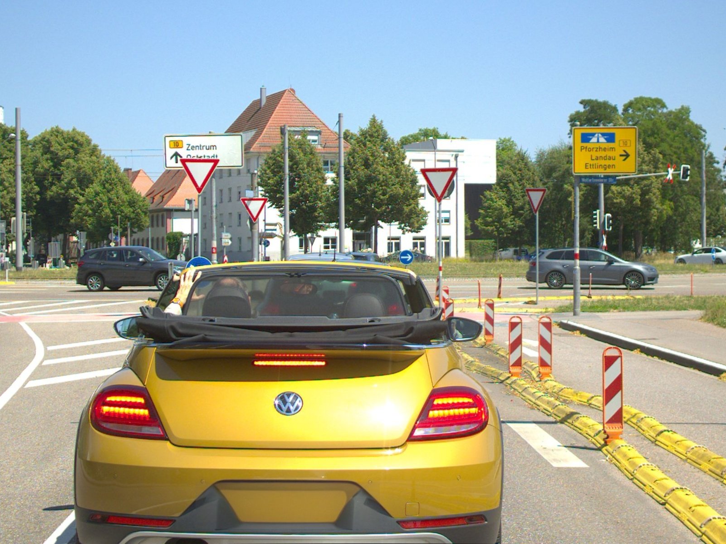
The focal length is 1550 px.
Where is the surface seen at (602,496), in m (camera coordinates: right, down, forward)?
(1.48, 1.38, 9.64)

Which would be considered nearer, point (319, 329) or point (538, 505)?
point (319, 329)

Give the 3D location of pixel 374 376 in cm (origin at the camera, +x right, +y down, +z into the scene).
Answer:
(4, 41, 615)

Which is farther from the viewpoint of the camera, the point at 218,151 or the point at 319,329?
the point at 218,151

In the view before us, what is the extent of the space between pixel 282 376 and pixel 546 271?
47.7m

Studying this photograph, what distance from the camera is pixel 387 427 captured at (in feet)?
19.6

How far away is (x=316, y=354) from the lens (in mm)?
6213

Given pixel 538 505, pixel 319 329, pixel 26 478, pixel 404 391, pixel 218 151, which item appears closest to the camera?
pixel 404 391

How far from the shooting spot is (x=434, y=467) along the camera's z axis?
591cm

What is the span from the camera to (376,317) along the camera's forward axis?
7.34 meters

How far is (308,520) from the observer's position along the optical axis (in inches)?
228

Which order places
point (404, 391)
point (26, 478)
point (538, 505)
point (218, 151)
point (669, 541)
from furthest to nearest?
point (218, 151), point (26, 478), point (538, 505), point (669, 541), point (404, 391)

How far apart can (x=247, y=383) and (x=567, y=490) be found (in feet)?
14.2

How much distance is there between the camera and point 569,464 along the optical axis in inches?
438

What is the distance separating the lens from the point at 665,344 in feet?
79.5

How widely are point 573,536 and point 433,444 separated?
2.57 m

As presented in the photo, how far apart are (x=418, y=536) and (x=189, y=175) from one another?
87.8 feet

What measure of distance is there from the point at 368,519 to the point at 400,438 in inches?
17.9

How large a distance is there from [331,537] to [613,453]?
6.18m

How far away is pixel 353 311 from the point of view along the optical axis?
24.1 feet

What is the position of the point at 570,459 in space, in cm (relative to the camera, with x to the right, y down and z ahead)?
(151, 136, 1139)

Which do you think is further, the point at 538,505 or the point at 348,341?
the point at 538,505

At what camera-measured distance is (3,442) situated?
40.6 ft
